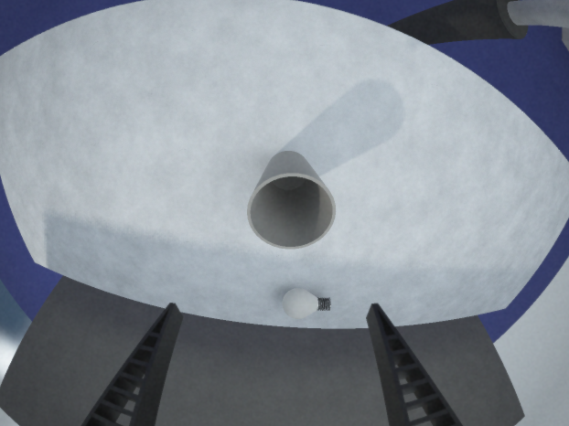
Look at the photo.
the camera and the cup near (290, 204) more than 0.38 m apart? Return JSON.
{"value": false}
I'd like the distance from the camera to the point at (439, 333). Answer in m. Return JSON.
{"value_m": 0.659}
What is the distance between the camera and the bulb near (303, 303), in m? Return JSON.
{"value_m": 0.373}
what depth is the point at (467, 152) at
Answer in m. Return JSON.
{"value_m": 0.279}
